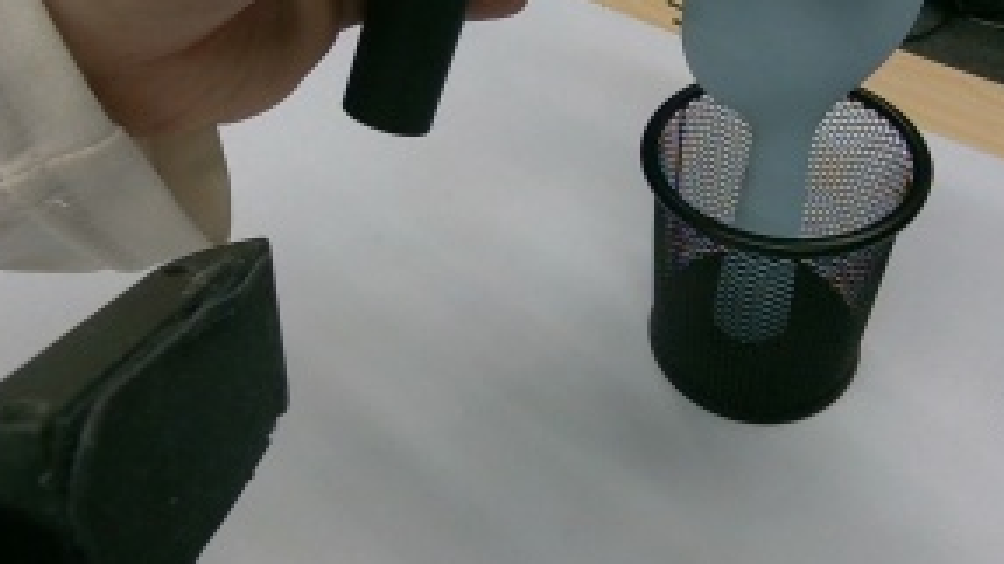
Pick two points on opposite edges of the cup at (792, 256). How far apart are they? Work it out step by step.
Physical size ≈ 7.2 cm
Opposite edges: (657, 254), (888, 259)
Size in pixels = √((888 − 657)² + (259 − 254)²) = 231 px
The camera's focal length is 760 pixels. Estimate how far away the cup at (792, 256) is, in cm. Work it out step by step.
Depth = focal length × physical size ÷ size in pixels = 760 × 7.2 ÷ 231 = 23.7 cm
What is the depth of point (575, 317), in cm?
32.2
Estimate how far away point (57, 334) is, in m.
0.33
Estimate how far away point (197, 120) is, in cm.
17.5
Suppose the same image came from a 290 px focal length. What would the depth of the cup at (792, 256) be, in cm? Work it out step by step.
Depth = focal length × physical size ÷ size in pixels = 290 × 7.2 ÷ 231 = 9.0 cm
